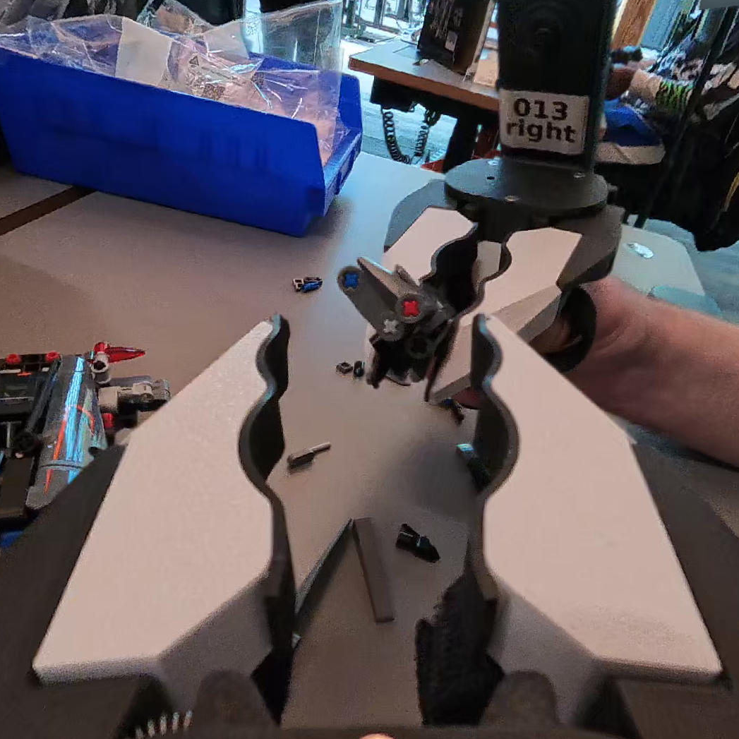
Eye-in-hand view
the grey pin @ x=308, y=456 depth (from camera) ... 31 centimetres
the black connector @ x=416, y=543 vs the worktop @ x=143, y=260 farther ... the worktop
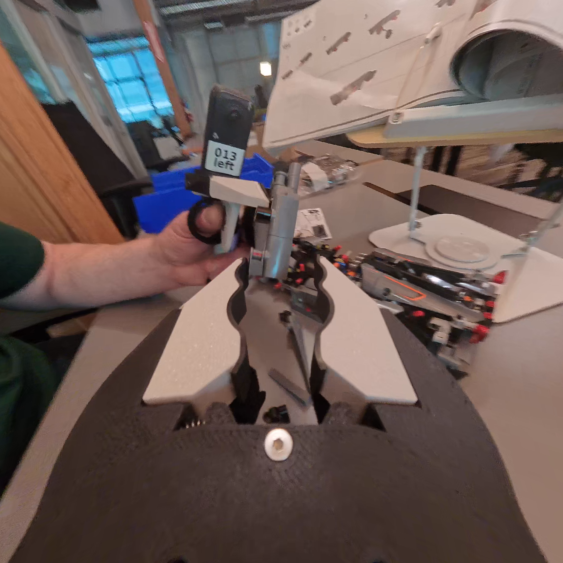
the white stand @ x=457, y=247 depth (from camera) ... 33 centimetres
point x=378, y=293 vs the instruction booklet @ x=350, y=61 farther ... the instruction booklet @ x=350, y=61
